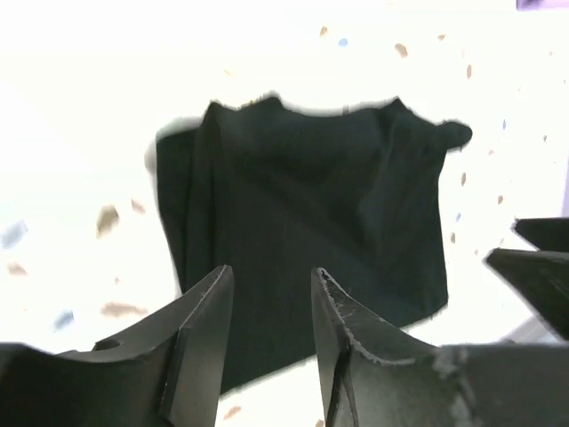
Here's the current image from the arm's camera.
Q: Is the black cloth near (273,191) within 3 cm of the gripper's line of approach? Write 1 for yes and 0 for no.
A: 0
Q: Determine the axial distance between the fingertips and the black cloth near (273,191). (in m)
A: Something like 0.104 m.
